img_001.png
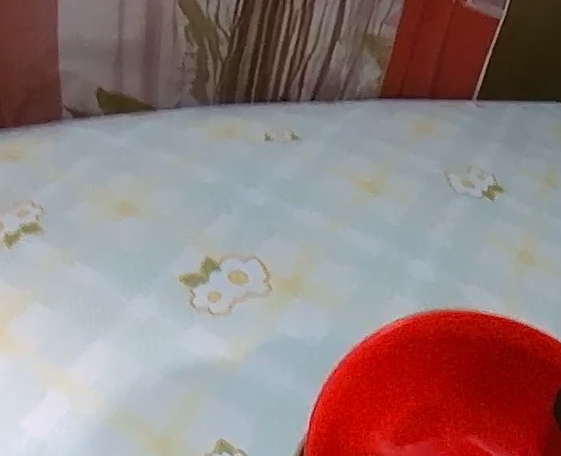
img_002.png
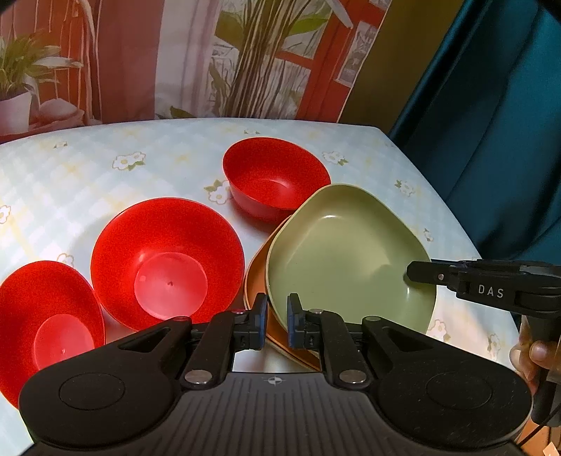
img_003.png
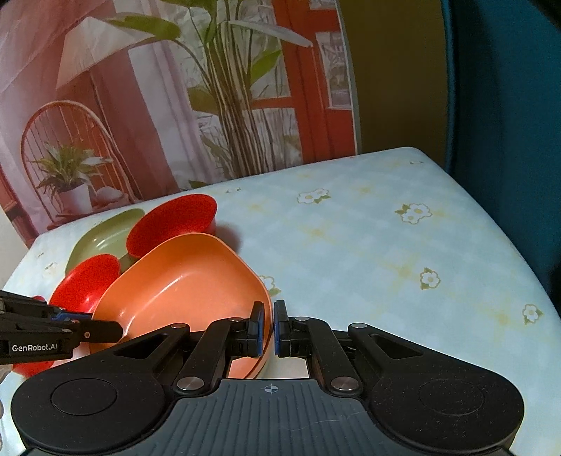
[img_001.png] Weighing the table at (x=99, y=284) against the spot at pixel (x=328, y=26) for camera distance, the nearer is the table at (x=99, y=284).
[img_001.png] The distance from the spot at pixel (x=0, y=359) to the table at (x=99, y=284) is 2.3 inches.
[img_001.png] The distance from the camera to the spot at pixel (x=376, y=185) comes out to 14.1 inches.
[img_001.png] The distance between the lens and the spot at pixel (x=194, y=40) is 17.1 inches.
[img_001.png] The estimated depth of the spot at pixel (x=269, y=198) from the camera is 13.1 inches.
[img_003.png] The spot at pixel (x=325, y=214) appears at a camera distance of 12.6 inches.
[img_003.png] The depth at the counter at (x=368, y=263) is 9.6 inches.
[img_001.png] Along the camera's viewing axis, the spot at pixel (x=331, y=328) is 10.5 inches out.
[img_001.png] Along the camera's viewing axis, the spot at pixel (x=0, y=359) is 9.0 inches out.
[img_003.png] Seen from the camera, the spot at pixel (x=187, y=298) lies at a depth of 7.7 inches.
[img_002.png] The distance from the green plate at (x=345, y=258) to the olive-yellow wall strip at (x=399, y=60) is 19.9 inches.
